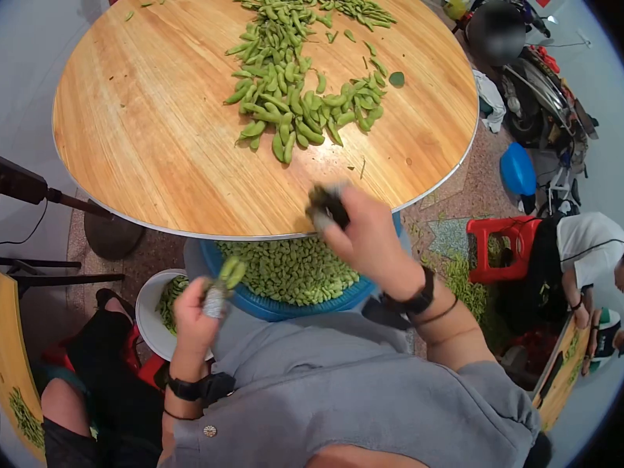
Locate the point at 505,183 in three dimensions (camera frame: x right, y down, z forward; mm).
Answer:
(1434, -346, 1298)

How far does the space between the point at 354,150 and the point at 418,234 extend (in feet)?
3.288

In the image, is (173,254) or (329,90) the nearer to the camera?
(329,90)

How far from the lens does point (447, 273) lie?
1196 millimetres

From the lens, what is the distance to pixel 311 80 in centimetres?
33.4

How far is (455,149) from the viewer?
0.371 meters

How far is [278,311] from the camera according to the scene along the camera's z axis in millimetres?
463

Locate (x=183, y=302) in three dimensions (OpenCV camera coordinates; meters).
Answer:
(-0.160, 0.088, 0.264)

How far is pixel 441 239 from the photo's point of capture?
1.218m

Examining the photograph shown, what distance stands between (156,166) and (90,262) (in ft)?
3.802

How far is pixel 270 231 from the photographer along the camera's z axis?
30.0cm

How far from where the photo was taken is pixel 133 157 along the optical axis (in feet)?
0.892

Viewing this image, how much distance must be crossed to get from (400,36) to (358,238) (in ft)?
1.737

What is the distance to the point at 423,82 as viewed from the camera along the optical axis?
1.254 ft

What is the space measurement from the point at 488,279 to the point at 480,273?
0.251 feet

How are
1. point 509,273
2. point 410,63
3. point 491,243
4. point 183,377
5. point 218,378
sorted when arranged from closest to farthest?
1. point 183,377
2. point 218,378
3. point 410,63
4. point 509,273
5. point 491,243

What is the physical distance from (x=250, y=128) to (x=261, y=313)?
1.090 feet

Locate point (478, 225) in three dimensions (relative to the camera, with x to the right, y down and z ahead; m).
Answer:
(0.996, -0.038, 1.176)

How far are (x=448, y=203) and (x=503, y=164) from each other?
2.304ft

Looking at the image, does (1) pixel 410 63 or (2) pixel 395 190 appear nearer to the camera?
(2) pixel 395 190

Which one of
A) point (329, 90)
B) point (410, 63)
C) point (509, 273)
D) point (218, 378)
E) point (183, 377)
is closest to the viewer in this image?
point (183, 377)

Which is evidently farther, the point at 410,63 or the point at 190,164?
the point at 410,63

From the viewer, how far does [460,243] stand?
1.229 m
